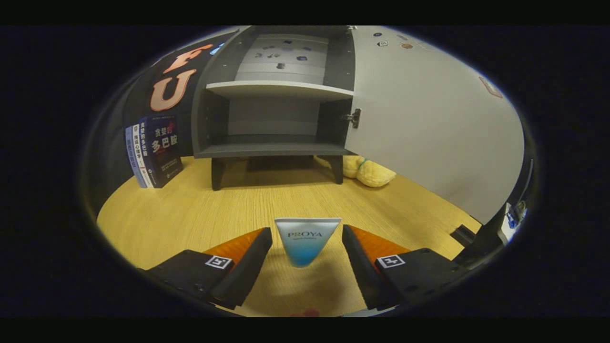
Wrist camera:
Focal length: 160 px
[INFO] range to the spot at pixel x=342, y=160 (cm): 50.6
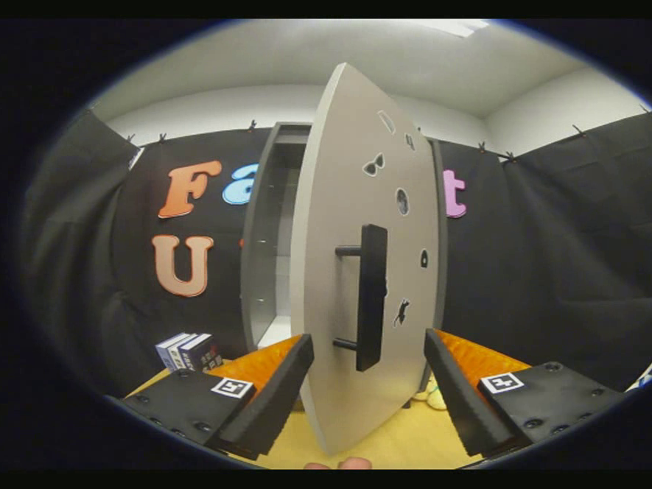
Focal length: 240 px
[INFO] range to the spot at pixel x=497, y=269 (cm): 90.0
